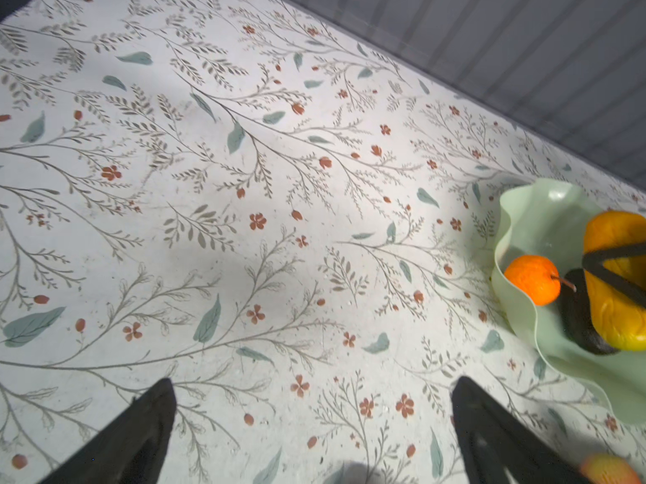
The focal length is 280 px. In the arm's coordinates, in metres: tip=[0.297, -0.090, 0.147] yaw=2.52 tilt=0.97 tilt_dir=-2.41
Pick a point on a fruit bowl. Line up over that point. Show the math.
Fruit bowl: at (641, 383)
Going straight down, the gripper lands at: (257, 390)
Error right in the image ≈ 0.355 m
Error up in the image ≈ 0.001 m
Image right, in the arm's axes = (cos(yaw), sin(yaw)) = (cos(2.52), sin(2.52)) = (-0.813, 0.582)
Image up, in the arm's axes = (-sin(yaw), cos(yaw)) = (-0.582, -0.813)
Move = error right * image right + error up * image up = 0.355 * (-0.813, 0.582) + 0.001 * (-0.582, -0.813) = (-0.289, 0.206) m
New position = tip + move = (0.297, -0.090) + (-0.289, 0.206) = (0.008, 0.116) m
Distance to move = sqrt((-0.289)^2 + 0.206^2) = 0.355 m
Already lined up (within 0.02 m)? 0.355 >= 0.02, so no
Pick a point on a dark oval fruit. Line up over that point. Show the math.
Dark oval fruit: at (574, 301)
Going straight down, the gripper lands at: (257, 390)
Error right in the image ≈ 0.333 m
Error up in the image ≈ 0.076 m
Image right, in the arm's axes = (cos(yaw), sin(yaw)) = (cos(2.52), sin(2.52)) = (-0.813, 0.582)
Image up, in the arm's axes = (-sin(yaw), cos(yaw)) = (-0.582, -0.813)
Move = error right * image right + error up * image up = 0.333 * (-0.813, 0.582) + 0.076 * (-0.582, -0.813) = (-0.315, 0.132) m
New position = tip + move = (0.297, -0.090) + (-0.315, 0.132) = (-0.018, 0.042) m
Distance to move = sqrt((-0.315)^2 + 0.132^2) = 0.342 m
Already lined up (within 0.02 m)? 0.342 >= 0.02, so no
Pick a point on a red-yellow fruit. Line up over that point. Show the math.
Red-yellow fruit: at (604, 469)
Going straight down, the gripper lands at: (257, 390)
Error right in the image ≈ 0.262 m
Error up in the image ≈ -0.053 m
Image right, in the arm's axes = (cos(yaw), sin(yaw)) = (cos(2.52), sin(2.52)) = (-0.813, 0.582)
Image up, in the arm's axes = (-sin(yaw), cos(yaw)) = (-0.582, -0.813)
Move = error right * image right + error up * image up = 0.262 * (-0.813, 0.582) + (-0.053) * (-0.582, -0.813) = (-0.182, 0.196) m
New position = tip + move = (0.297, -0.090) + (-0.182, 0.196) = (0.115, 0.106) m
Distance to move = sqrt((-0.182)^2 + 0.196^2) = 0.267 m
Already lined up (within 0.02 m)? 0.267 >= 0.02, so no
